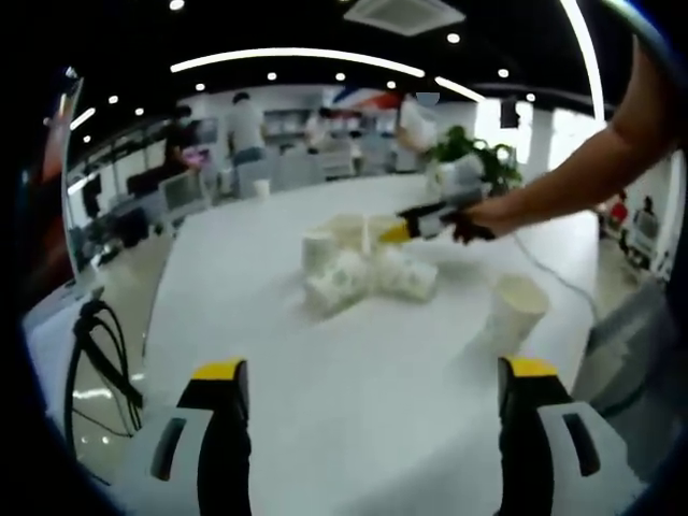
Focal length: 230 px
Operator: Judging from the image, how far is point (309, 157) from the potted plant near (457, 143) (mm)?
Robot: 747
Operator: Tell me the distance between point (453, 283) and the big white table near (355, 376). Report lengths in mm.
Robot: 249
Operator: The big white table near (355, 376) or the potted plant near (457, 143), which one's closer?
Robot: big white table
